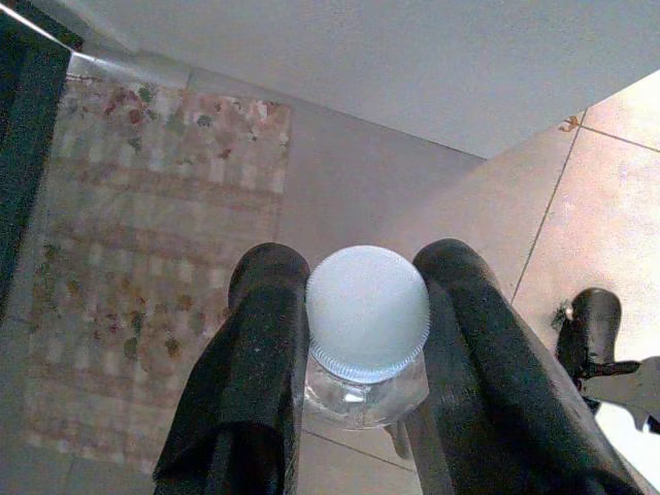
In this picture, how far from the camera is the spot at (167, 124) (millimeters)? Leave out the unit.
669
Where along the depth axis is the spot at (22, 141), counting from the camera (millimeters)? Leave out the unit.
644
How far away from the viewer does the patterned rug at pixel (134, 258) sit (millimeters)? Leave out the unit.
691
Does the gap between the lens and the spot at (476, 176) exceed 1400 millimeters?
No.
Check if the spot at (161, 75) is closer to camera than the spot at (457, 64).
No.
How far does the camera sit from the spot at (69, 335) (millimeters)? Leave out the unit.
712
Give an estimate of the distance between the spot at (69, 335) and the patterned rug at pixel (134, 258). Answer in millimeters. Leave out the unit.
180
